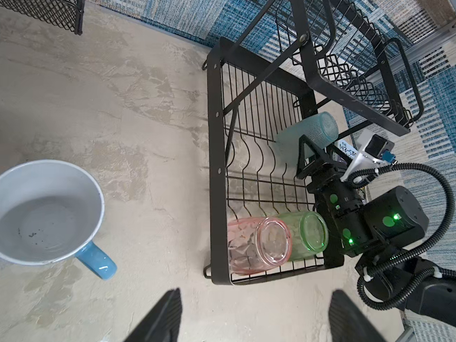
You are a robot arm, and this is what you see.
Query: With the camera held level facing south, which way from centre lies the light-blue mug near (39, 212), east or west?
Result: east
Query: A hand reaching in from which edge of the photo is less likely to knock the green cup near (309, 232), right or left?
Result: left
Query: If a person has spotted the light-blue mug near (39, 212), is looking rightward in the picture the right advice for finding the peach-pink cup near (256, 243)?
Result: yes
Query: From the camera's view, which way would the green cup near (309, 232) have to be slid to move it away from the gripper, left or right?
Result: right
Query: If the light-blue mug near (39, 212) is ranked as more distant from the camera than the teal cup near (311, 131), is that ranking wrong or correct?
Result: wrong
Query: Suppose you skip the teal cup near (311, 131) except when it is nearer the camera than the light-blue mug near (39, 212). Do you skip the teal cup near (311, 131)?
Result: yes
